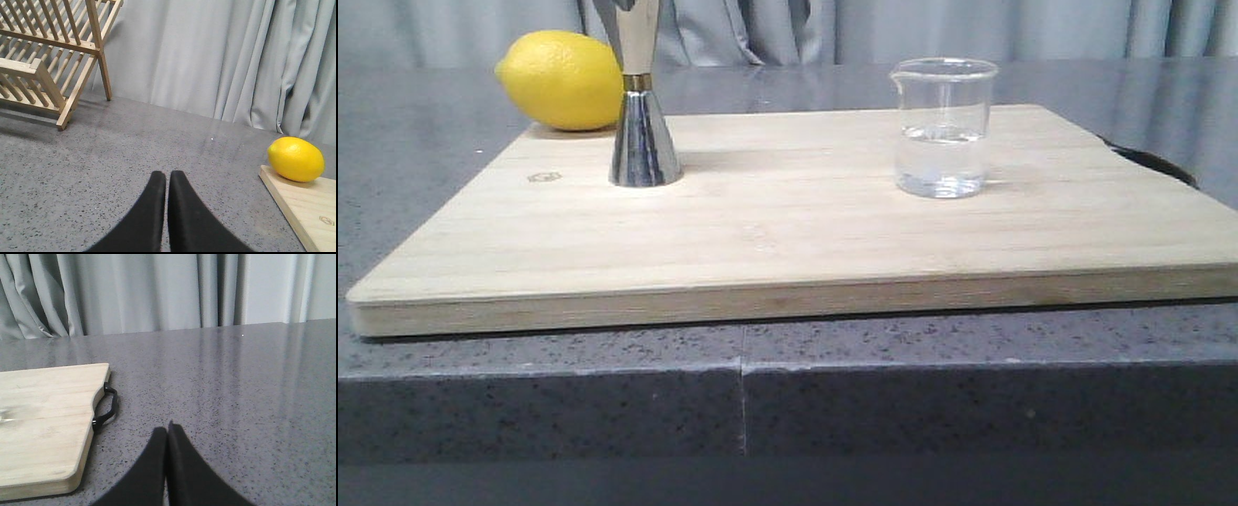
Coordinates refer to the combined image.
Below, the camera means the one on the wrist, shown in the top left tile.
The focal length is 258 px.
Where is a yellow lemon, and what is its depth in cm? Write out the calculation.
Pixel: (295, 159)
Endpoints: (289, 179), (303, 139)
Apparent span = sqrt((303 - 289)**2 + (179 - 139)**2) = 42 px
True span ~ 6.4 cm
Distance = focal length * true span / apparent span = 258 * 6.4 / 42 = 39.3 cm
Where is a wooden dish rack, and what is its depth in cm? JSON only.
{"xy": [47, 49], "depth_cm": 54.6}
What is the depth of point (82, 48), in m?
0.524
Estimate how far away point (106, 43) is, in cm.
73.8
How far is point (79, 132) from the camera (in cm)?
46.3
